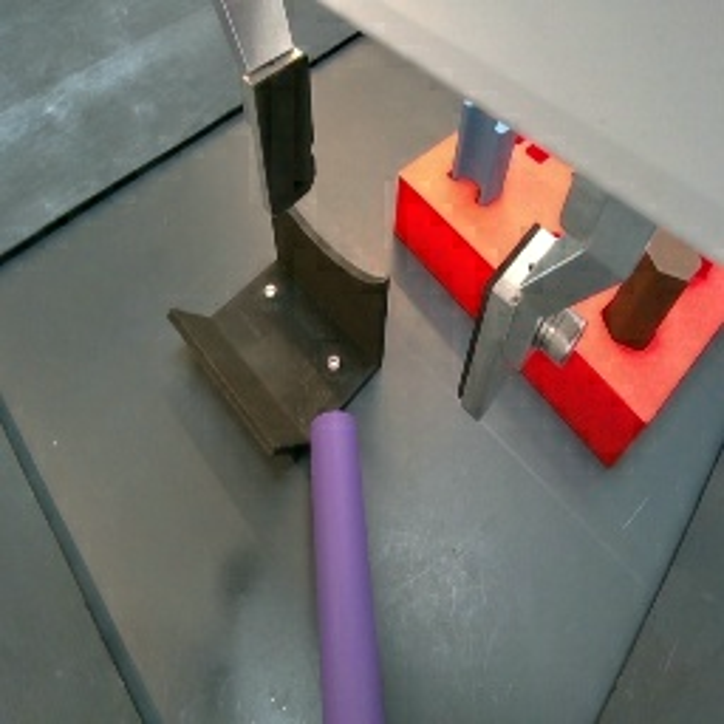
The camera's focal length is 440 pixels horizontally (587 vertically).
What's the straight distance from the surface at (615, 417) over to the surface at (97, 247)? Measure in inches. Round it.
Answer:
17
The surface at (448, 595) is how far from the surface at (428, 267)? Measure in inches. Round it.
Answer:
8
Would the surface at (448, 595) be more than 5 inches from the camera in this shot? Return a boolean.
Answer:
True
What's the spatial distance between the surface at (323, 156) and the surface at (301, 89)? Measure in inches. Round it.
Answer:
12
Where along the depth axis is the surface at (428, 267), counting from the camera? Measure in inches. Round it.
Answer:
15
depth of the surface at (275, 620)
Measure in inches. Round it.
Answer:
10
The surface at (301, 89) vs the surface at (615, 417), which is nearer the lens?
Answer:
surface at (301, 89)
